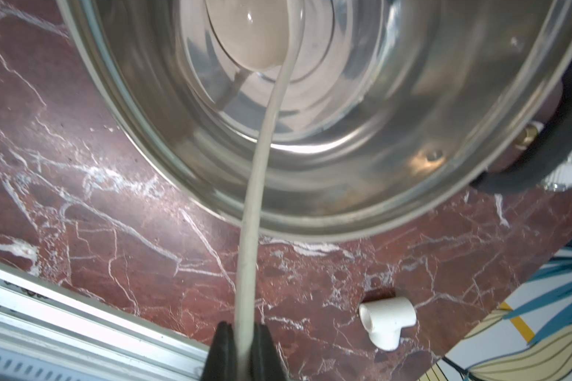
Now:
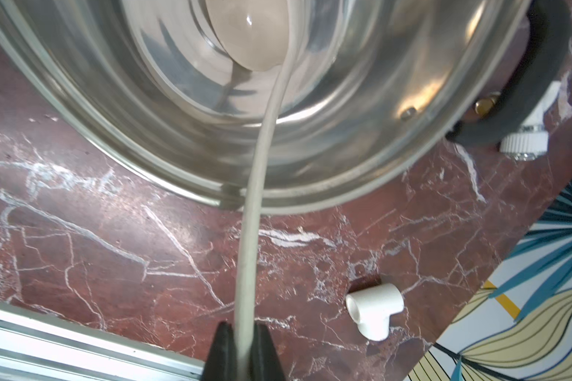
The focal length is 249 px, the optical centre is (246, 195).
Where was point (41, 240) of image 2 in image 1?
[91, 233]
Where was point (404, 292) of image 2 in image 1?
[417, 306]
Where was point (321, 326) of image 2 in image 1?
[333, 331]
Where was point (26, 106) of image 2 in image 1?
[88, 117]
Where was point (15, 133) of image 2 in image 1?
[77, 140]
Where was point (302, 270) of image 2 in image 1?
[320, 278]
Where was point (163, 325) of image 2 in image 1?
[189, 316]
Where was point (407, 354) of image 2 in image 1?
[414, 364]
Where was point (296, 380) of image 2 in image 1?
[304, 377]
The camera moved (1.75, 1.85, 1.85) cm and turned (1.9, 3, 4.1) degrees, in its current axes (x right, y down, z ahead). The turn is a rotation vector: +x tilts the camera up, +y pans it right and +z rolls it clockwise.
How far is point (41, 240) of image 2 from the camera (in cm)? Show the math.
Match in image 1: (91, 233)
Lens distortion: small
Corrected for the turn = (91, 233) rotated by (-1.9, -3, -4.1) degrees = (75, 255)
Shift in x = 75 - 41 = 34 px
Pixels from centre = 75 - 246 = -171 px
Depth = (focal length * move right - pixels from centre * move ahead) / shift = (249 * 1.75 - (-171) * 1.85) / 34 = (435.75 - (-316.35)) / 34 = 752.1 / 34 = 22.1 cm
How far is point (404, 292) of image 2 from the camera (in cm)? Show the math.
Match in image 1: (417, 306)
Lens distortion: small, but non-square pixels can throw off triangulation
Depth by eye ≈ 36.6 cm
